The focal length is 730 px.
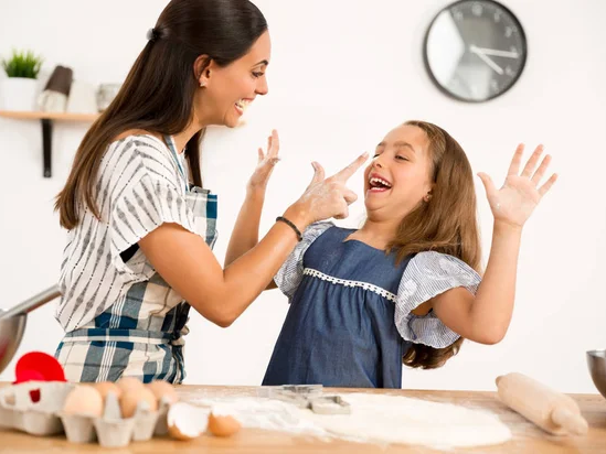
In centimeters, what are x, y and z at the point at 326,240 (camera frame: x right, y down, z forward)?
(5, 3, 169)

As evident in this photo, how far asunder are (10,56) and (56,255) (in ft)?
2.65

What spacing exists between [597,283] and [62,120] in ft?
7.54

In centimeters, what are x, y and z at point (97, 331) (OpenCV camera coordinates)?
(-36, 18, 129)

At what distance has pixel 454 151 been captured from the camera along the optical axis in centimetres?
176

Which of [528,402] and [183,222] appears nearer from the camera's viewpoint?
[528,402]

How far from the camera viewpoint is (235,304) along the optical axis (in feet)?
4.01

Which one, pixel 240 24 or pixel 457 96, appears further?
pixel 457 96

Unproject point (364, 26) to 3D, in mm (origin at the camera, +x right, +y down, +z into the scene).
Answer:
(257, -831, 3036)

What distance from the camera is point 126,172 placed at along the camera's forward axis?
1.23 m

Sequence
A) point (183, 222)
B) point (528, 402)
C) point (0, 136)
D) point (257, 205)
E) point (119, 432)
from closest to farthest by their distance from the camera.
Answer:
point (119, 432), point (528, 402), point (183, 222), point (257, 205), point (0, 136)

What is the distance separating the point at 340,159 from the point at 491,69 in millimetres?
733

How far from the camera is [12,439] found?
2.73 ft

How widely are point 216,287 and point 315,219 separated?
0.84ft

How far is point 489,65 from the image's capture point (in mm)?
3048

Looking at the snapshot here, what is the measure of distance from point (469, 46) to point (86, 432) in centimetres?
259

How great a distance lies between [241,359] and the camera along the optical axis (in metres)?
2.98

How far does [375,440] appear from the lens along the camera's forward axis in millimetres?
875

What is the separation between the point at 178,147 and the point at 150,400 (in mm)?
704

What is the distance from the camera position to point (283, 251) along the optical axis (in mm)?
1285

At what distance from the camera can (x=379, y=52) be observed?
3042mm

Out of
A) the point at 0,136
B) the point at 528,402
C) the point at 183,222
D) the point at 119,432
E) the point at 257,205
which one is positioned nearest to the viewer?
the point at 119,432

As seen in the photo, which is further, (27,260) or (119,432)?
(27,260)
